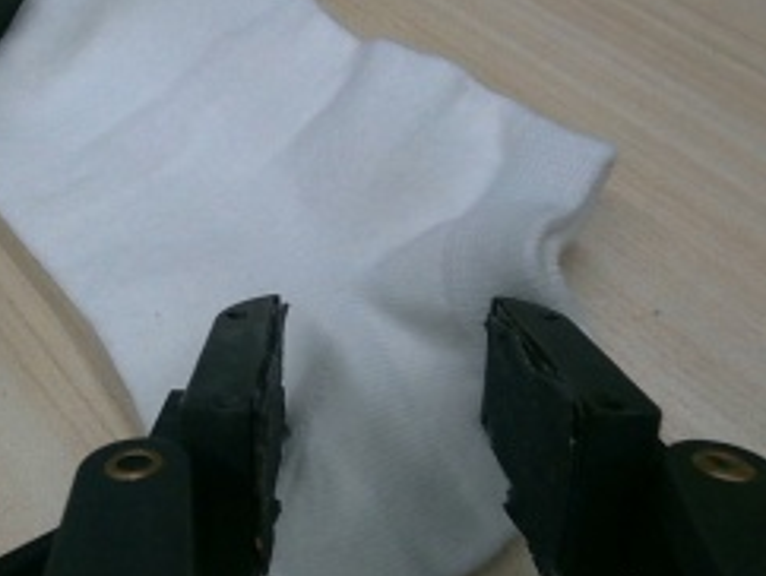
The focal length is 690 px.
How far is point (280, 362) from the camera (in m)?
0.089
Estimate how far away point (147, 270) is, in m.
0.119
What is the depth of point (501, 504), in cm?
9.1
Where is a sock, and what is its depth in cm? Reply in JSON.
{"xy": [219, 156], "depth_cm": 13.3}
